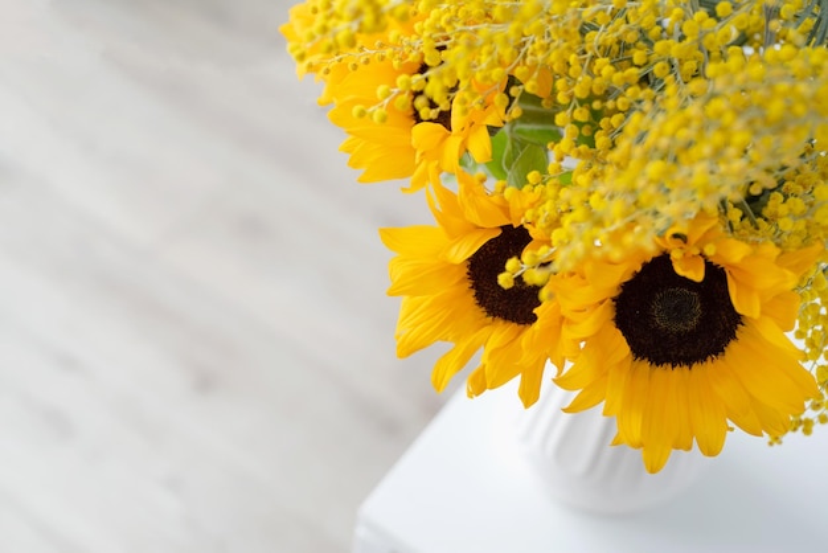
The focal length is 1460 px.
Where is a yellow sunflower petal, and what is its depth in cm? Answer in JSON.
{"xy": [658, 421], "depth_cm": 70.7}
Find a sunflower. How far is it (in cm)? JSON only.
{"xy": [687, 341], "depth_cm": 71.8}
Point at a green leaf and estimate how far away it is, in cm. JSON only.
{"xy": [499, 155], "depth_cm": 76.5}
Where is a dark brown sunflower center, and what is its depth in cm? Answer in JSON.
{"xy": [676, 315], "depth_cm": 72.2}
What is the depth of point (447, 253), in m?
0.711
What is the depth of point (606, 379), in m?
0.712
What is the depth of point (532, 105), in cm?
72.0
